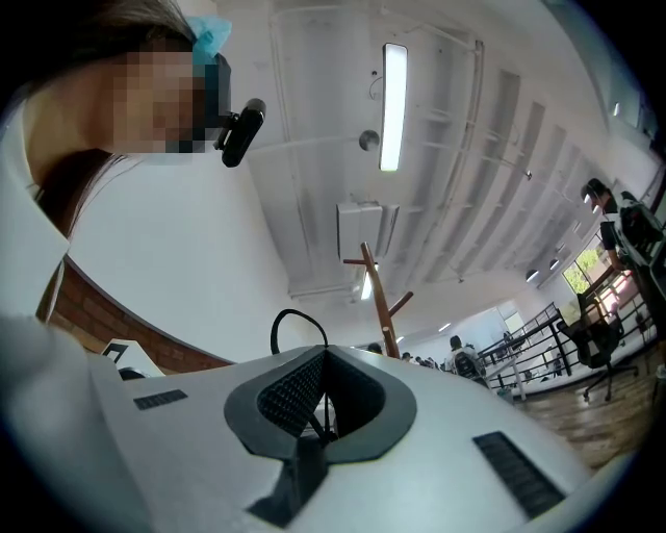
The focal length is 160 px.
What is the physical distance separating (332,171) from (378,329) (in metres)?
3.800

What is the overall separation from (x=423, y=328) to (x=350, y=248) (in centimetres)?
347.5

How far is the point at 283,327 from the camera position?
2191mm

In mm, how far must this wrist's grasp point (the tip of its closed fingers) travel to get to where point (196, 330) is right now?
983

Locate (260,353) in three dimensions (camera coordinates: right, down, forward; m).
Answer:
(-0.732, 0.878, 1.390)

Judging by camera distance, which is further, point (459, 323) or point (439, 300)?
point (459, 323)

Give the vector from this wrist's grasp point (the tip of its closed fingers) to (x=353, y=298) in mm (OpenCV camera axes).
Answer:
(454, 646, 3310)

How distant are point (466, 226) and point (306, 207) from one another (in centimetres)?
339.4

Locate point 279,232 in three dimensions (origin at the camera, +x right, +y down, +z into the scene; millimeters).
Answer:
(-784, -498, 2200)

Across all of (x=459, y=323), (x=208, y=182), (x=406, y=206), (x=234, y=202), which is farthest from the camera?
(x=459, y=323)

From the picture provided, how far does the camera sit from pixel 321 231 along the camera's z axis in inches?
97.44

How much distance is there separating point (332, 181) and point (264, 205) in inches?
36.51

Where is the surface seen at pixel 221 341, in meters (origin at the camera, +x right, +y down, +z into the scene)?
(-0.749, 0.504, 0.862)

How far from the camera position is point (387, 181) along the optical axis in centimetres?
198.8

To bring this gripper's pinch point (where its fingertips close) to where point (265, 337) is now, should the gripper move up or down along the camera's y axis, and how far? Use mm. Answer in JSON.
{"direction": "down", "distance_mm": 743}

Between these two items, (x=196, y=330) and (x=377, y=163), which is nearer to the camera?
(x=196, y=330)

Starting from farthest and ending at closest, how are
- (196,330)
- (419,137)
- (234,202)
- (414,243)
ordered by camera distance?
(414,243) → (419,137) → (234,202) → (196,330)

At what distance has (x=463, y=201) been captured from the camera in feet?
7.953

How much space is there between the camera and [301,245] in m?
2.458

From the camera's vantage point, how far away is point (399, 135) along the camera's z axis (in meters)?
1.141

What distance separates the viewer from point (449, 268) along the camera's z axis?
394.1 centimetres

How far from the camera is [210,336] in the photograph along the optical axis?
0.778 meters

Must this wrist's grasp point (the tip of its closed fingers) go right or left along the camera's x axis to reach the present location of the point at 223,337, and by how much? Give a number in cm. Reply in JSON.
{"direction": "left", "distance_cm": 74.7}

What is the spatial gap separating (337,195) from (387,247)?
3.346 ft

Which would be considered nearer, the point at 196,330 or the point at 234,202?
the point at 196,330

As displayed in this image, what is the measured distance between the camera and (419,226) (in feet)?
8.837

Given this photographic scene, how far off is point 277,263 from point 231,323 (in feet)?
4.659
